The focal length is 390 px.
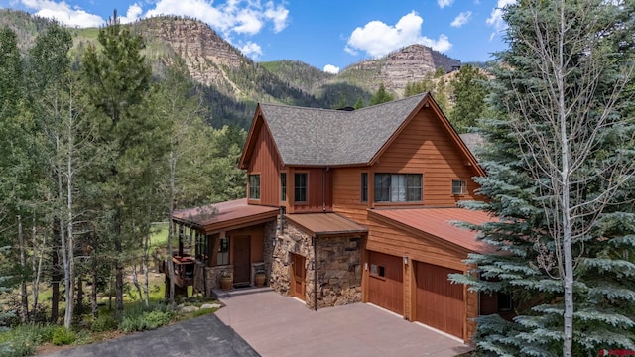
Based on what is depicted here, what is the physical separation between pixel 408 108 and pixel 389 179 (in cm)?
317

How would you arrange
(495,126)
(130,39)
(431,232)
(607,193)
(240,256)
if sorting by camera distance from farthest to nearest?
1. (240,256)
2. (130,39)
3. (431,232)
4. (495,126)
5. (607,193)

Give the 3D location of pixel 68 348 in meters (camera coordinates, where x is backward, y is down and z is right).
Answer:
(-11.36, 5.00, -7.31)

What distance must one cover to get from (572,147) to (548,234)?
1.87m

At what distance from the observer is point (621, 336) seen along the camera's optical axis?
23.4ft

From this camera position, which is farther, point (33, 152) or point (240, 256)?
point (240, 256)

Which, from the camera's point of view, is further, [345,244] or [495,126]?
[345,244]

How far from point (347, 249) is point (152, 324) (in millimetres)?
7265

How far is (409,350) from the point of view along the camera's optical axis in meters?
10.3

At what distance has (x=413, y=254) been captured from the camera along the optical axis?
12.4 m

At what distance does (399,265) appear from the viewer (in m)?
13.5

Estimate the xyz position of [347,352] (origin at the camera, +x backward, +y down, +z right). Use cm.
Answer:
(-1032, 465, 81)

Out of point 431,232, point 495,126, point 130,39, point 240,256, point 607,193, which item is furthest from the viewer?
point 240,256

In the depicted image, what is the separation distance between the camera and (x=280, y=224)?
55.3ft

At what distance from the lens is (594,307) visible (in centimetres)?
746

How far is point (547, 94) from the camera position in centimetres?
737

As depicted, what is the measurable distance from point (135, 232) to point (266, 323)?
5.87 meters

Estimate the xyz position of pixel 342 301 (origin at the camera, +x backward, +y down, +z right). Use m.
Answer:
(-14.68, 4.69, 0.96)

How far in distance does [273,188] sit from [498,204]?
11191 mm

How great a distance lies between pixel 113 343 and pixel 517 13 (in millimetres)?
13916

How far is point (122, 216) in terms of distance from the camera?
14.0 meters

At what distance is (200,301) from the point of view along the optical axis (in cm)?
1545

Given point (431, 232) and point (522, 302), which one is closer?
point (522, 302)
